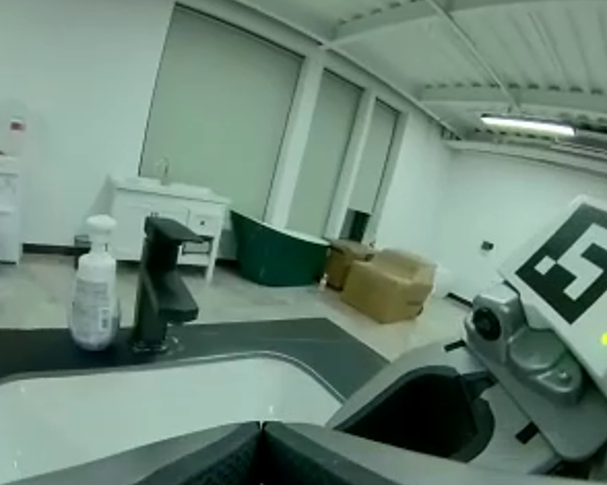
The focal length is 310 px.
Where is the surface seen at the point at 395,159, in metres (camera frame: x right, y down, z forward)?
(1.382, -1.242, 4.649)

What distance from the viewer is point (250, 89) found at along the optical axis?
329.1 centimetres

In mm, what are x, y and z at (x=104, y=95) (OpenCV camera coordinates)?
(-1726, -1363, 2348)

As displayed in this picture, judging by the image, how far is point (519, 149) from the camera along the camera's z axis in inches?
171.42

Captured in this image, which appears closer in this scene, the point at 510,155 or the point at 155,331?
the point at 155,331

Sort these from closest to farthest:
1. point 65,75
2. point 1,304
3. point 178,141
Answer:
point 1,304 → point 65,75 → point 178,141

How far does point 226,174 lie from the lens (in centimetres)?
338.5

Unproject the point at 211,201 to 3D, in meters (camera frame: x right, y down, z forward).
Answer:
(-0.812, -0.380, 2.708)

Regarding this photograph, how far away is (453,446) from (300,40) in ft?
13.333

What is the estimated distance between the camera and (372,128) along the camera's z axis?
4412 millimetres

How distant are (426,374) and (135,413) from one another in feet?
1.105

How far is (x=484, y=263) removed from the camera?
15.998ft

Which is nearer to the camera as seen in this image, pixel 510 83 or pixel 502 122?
pixel 510 83

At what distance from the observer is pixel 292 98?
3621 millimetres

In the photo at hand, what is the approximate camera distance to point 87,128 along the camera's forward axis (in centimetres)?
232.7

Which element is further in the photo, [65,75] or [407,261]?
[407,261]

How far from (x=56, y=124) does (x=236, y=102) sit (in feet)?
5.952

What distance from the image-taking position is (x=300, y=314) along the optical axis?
2759 mm

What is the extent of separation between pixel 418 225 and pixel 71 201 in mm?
5032

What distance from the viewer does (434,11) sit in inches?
92.52

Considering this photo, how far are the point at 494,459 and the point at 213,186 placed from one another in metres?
3.477

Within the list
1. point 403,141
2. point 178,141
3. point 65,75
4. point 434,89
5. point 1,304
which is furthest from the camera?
point 403,141

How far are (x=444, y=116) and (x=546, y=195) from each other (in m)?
1.955
